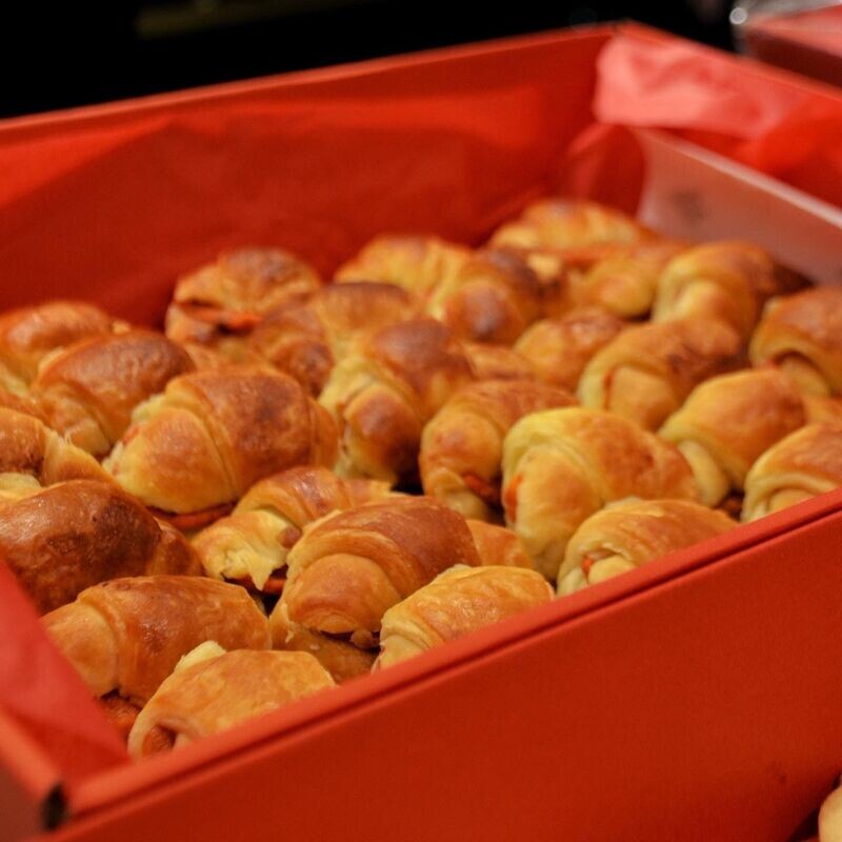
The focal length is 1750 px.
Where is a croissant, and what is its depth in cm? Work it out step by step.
Pixel: (218, 438)
Edge pixels: (108, 469), (323, 411)
Apparent size = √((323 − 108)² + (469 − 411)²) = 223 px
Real size ≈ 7.5 cm
Depth = focal length × real size / apparent size = 1750 × 7.5 / 223 = 58.9 cm
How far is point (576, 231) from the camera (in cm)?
77.8
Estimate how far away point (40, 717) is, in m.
0.429
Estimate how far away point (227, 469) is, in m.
0.589
